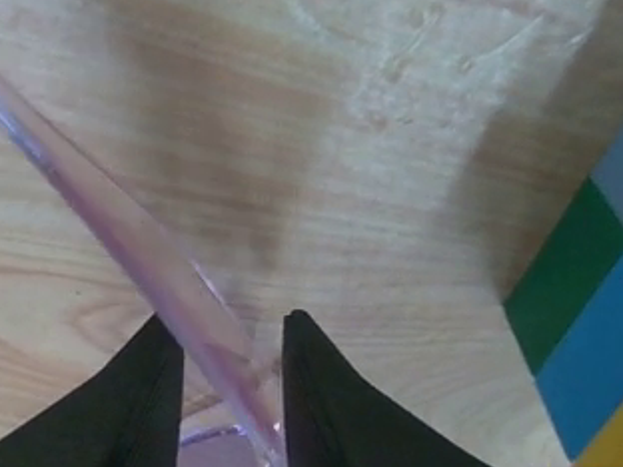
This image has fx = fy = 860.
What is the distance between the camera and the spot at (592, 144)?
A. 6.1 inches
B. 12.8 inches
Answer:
A. 6.1 inches
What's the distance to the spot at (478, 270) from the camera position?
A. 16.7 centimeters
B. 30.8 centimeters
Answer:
A. 16.7 centimeters
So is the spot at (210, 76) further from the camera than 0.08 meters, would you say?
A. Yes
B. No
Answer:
A. Yes
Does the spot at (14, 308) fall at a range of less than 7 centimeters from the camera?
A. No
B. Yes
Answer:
A. No
